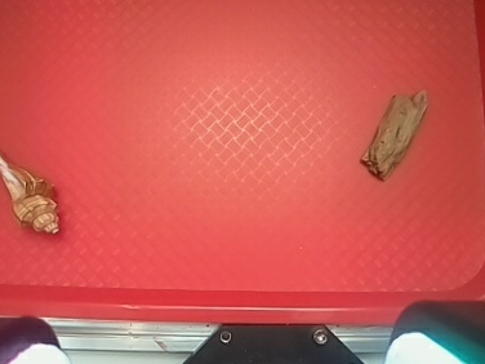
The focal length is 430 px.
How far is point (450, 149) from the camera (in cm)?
28.9
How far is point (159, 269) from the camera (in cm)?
28.8
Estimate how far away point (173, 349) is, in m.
0.285
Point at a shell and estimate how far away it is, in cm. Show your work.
Location: (25, 192)
Edge pixels: (9, 195), (44, 180)
Apparent size = √((44 - 9)² + (195 - 180)²) = 38 px
Real size ≈ 2.5 cm
Distance from the camera = focal length · real size / apparent size = 430 · 2.5 / 38 = 28.3 cm
